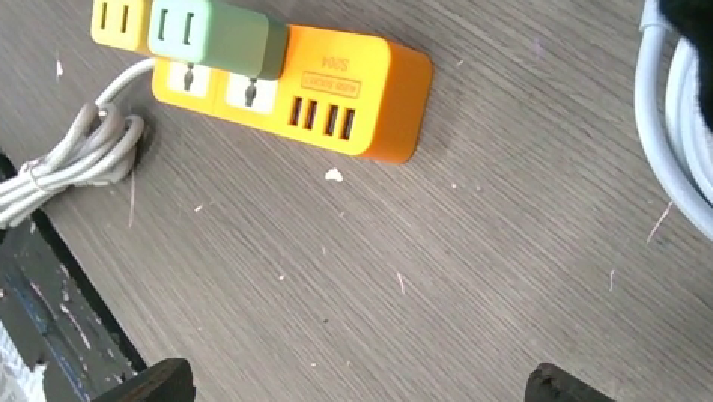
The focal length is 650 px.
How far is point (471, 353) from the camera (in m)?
0.280
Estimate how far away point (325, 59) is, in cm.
27.8
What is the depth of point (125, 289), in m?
0.438
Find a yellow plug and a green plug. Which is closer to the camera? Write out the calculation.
Yellow plug: pixel (119, 17), depth: about 29.1 cm
Green plug: pixel (212, 33), depth: about 25.9 cm
Comparison: 25.9 < 29.1
Answer: green plug
